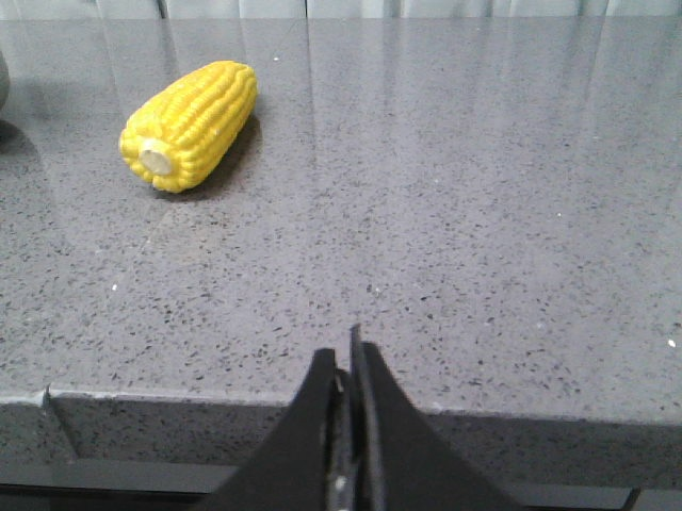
Operator: What's the distance from my viewpoint to the spot at 232,422?
Robot: 189 millimetres
Operator: Can you tell how far the spot at 387,151 is from the camera?
Robot: 348 millimetres
Operator: Depth to the spot at 341,104, please.
Robot: 426 millimetres
Operator: In this picture, how far from the camera is the spot at 339,405?
Robot: 95 millimetres
Operator: From the camera, how far is the spot at 169,425?
Robot: 190 millimetres
